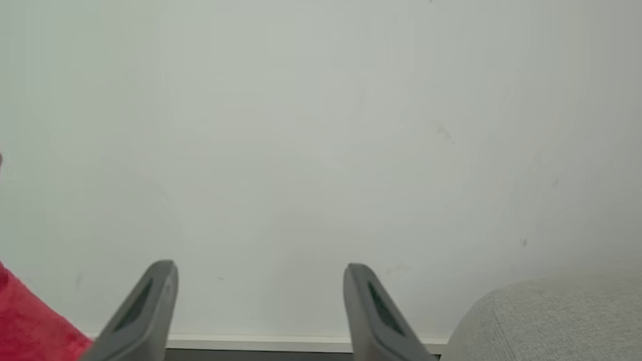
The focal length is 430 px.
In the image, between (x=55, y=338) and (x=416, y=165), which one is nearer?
(x=55, y=338)

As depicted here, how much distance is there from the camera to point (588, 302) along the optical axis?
365 mm

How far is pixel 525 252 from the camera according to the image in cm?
65.6

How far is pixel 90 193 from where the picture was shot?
0.660 meters

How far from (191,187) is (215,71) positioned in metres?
0.174

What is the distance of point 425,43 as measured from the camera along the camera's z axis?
57.3cm

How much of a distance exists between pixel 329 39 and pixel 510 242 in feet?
1.268

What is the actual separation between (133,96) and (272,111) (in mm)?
202

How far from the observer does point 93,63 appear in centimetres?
59.6

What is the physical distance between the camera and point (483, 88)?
586mm

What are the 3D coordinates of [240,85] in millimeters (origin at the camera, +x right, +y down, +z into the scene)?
(-113, -129, 598)

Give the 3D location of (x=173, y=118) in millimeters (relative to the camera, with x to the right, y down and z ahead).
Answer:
(-216, -90, 616)

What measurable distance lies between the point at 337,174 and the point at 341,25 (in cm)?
19.3

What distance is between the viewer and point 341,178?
2.077 ft

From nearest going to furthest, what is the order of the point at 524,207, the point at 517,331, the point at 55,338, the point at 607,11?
the point at 55,338
the point at 517,331
the point at 607,11
the point at 524,207

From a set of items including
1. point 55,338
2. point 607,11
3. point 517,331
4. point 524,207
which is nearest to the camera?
point 55,338

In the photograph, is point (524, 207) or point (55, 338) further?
point (524, 207)

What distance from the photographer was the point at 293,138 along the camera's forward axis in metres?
0.617

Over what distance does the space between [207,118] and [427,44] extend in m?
0.305

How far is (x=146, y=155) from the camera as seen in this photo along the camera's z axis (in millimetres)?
636

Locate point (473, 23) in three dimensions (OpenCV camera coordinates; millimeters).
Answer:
(178, -184, 563)

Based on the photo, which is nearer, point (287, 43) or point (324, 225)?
point (287, 43)

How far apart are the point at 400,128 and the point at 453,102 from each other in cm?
7.1
